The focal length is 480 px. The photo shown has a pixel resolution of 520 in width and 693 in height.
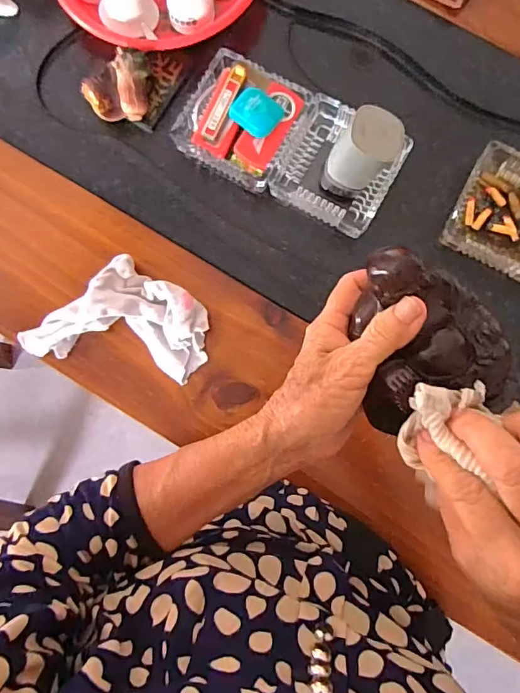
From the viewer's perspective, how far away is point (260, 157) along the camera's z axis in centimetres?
52.3

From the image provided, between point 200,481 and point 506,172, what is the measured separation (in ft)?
1.601

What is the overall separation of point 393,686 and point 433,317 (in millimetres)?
200

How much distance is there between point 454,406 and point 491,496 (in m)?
0.050

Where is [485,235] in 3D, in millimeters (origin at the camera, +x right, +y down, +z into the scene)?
(253, -124, 534)

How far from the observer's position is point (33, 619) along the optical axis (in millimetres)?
236

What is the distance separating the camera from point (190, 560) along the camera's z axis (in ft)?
0.974

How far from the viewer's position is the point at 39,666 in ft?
0.725

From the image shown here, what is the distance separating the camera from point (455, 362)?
0.276m

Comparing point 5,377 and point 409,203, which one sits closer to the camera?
point 409,203

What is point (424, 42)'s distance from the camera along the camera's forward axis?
1.860 ft

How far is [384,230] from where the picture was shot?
1.796 feet

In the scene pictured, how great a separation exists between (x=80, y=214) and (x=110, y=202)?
3.6 cm

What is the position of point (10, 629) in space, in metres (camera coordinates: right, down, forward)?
(-0.116, 0.132, 0.222)

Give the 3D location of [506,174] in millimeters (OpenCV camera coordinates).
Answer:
(278, -195, 538)

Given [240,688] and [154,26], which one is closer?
[240,688]

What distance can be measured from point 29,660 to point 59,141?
1.736 feet

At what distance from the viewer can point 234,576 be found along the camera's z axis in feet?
0.942

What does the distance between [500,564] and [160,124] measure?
552mm

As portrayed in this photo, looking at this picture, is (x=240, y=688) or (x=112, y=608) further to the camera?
(x=112, y=608)

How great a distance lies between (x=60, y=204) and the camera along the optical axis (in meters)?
0.541

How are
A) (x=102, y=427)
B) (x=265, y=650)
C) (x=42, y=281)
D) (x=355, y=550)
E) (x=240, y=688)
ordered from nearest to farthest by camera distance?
(x=240, y=688)
(x=265, y=650)
(x=355, y=550)
(x=42, y=281)
(x=102, y=427)

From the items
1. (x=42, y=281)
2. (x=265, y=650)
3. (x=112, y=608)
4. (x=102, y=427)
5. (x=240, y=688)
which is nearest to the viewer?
(x=240, y=688)
